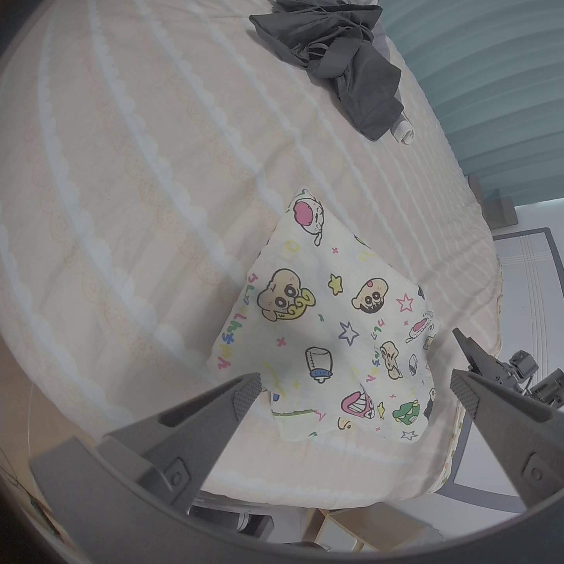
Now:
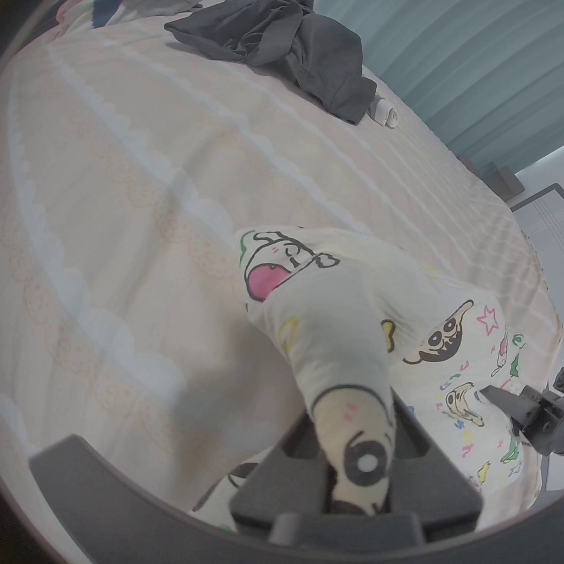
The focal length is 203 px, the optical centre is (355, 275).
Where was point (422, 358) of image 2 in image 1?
[360, 307]
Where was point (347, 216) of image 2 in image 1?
[345, 214]
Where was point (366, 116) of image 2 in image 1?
[387, 132]
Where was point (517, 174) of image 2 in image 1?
[516, 208]
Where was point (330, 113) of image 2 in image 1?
[357, 129]
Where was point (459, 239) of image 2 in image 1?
[426, 247]
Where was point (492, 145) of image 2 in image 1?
[503, 174]
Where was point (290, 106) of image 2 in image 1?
[329, 122]
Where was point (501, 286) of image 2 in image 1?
[453, 294]
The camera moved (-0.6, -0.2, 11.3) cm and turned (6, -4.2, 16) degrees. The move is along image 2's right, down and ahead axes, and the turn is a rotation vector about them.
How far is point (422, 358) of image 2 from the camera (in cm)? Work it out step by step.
In image 1: (360, 307)
Lens distortion: too large to triangulate
Estimated depth ~ 12.7 cm
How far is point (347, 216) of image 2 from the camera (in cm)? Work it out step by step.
In image 1: (345, 214)
Lens distortion: small
Corrected for the turn = (345, 214) rotated by (-6, 4.2, -16) degrees = (347, 239)
Parallax in y = 239 - 216 = 23 px
Pixels from centre = 239 - 275 = -36 px
Depth = (focal length * move down - pixels from centre * move ahead) / parallax = (203 * (-0.2) - (-36) * 11.3) / 23 = (-40.6 - (-406.8)) / 23 = 366.2 / 23 = 15.9 cm
